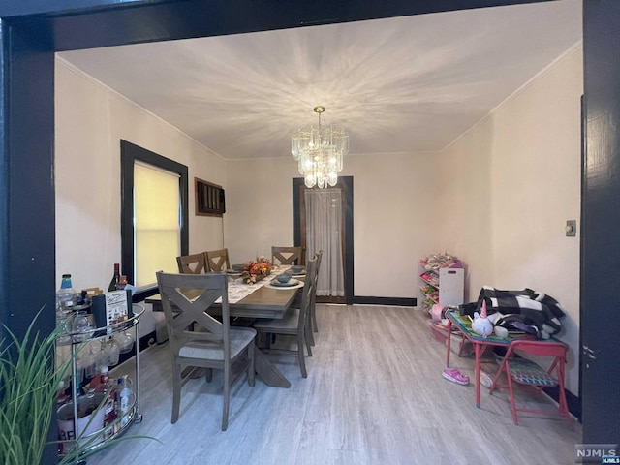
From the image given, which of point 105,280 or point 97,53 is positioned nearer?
point 97,53

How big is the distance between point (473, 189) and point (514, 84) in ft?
3.73

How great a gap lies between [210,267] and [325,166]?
1.74 m

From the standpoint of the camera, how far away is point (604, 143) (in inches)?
27.8

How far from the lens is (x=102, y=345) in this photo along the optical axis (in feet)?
5.50

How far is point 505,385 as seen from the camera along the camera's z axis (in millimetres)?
1947

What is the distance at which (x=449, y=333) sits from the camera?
2195 millimetres

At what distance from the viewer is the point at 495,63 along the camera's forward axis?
5.78ft

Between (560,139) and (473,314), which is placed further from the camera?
(473,314)

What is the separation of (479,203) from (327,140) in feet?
5.95

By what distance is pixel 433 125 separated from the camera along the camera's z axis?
2.89 meters

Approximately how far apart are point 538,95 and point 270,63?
2.03m

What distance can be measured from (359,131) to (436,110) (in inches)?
34.0

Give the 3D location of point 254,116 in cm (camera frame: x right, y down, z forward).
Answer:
(-59, -122, 262)

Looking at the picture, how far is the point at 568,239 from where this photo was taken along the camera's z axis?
5.46ft

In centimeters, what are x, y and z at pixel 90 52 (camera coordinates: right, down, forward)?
(-146, -120, 166)

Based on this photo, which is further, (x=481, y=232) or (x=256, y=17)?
(x=481, y=232)

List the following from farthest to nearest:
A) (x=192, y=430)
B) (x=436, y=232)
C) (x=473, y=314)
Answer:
(x=436, y=232)
(x=473, y=314)
(x=192, y=430)

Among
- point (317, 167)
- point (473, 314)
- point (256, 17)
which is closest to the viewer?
point (256, 17)

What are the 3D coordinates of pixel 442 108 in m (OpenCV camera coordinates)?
(1.31, -1.22, 2.46)

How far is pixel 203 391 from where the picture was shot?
191cm

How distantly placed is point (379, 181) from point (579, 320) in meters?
2.86

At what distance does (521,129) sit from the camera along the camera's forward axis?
2088mm
